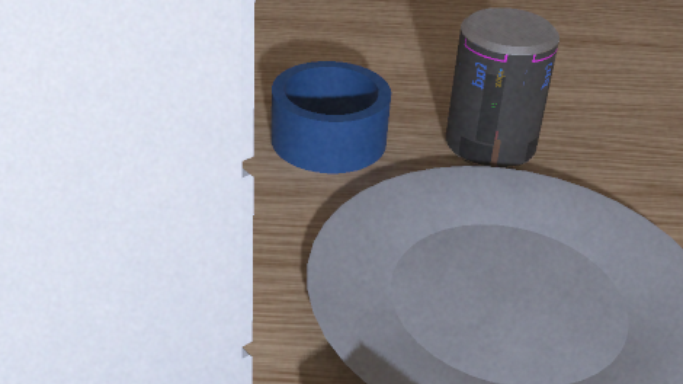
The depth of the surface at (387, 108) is 0.735 m.
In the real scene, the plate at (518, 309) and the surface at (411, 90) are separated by 0.286 m, point to point.
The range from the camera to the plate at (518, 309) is 0.621 m.
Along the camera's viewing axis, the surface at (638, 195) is 0.737 m out.
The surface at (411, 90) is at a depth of 0.847 m.
